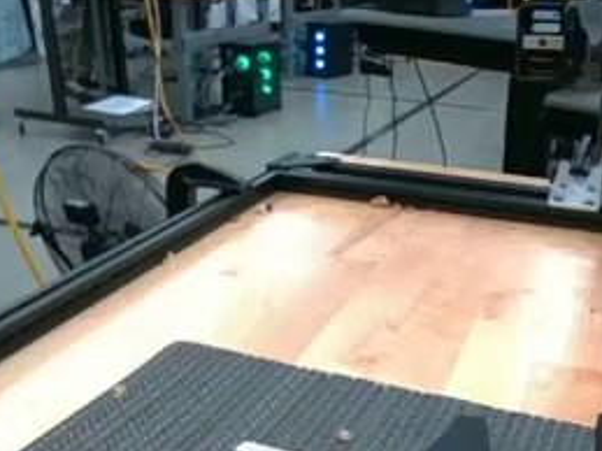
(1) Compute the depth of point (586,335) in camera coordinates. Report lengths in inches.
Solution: 18.9
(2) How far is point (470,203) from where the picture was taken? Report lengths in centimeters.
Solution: 73.1
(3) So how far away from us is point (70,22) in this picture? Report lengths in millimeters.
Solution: 3942
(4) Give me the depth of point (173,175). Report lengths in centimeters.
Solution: 78.0
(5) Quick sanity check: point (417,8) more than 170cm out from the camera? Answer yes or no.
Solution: No.
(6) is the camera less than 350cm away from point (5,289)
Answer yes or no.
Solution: Yes.
